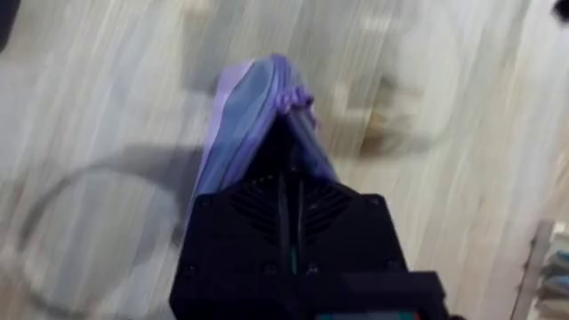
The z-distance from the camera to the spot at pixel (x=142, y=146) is 25.8 centimetres.
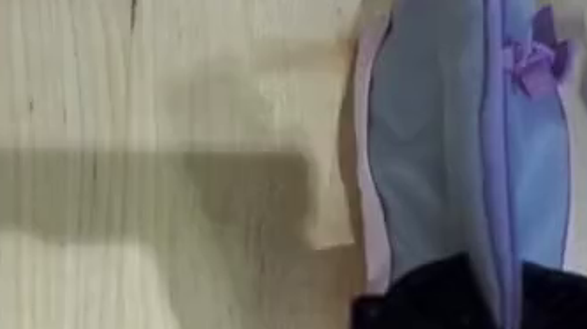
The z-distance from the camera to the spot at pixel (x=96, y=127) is 24.4 centimetres.
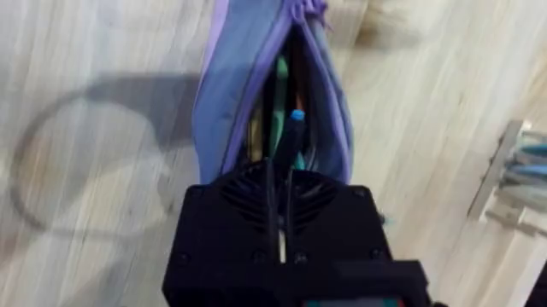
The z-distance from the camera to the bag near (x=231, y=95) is 20.8 centimetres.
